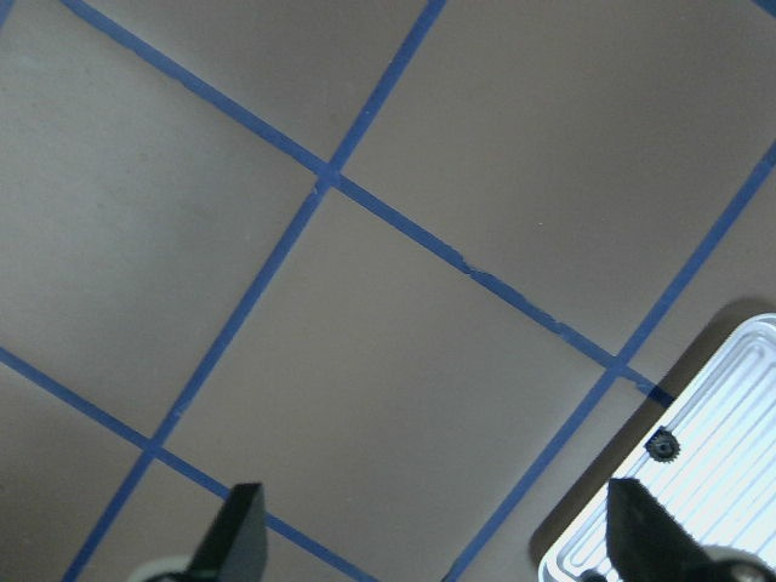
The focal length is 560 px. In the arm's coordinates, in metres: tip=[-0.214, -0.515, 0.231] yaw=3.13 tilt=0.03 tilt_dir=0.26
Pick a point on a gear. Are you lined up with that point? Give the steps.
Gear: pixel (663, 448)
Where the gripper would land: (417, 333)
Gap right in the picture ≈ 0.173 m
Gap up in the picture ≈ -0.085 m
Picture right, in the arm's axes = (cos(yaw), sin(yaw)) = (cos(3.13), sin(3.13)) = (-1.000, 0.012)
Picture up, in the arm's axes = (-sin(yaw), cos(yaw)) = (-0.012, -1.000)
Move = gap right × picture right + gap up × picture up = 0.173 × (-1.000, 0.012) + (-0.085) × (-0.012, -1.000) = (-0.172, 0.087) m
Goal = tip + move = (-0.214, -0.515) + (-0.172, 0.087) = (-0.386, -0.428) m
Distance to move = √((-0.172)² + 0.087²) = 0.193 m
Lined up (within 0.02 m)? 0.193 ≥ 0.02, so no
